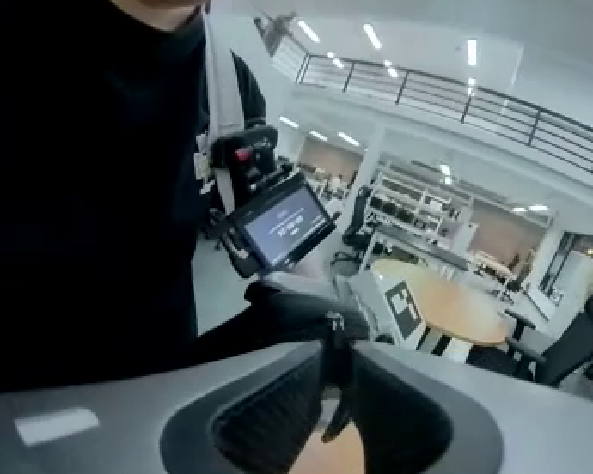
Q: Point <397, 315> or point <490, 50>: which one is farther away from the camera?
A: Point <490, 50>
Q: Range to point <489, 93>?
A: Roughly 3.02 m
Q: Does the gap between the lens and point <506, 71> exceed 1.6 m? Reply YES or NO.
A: YES
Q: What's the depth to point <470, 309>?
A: Roughly 1.34 m
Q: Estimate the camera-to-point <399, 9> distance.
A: Roughly 3.01 m
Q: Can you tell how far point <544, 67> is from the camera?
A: Roughly 2.35 m
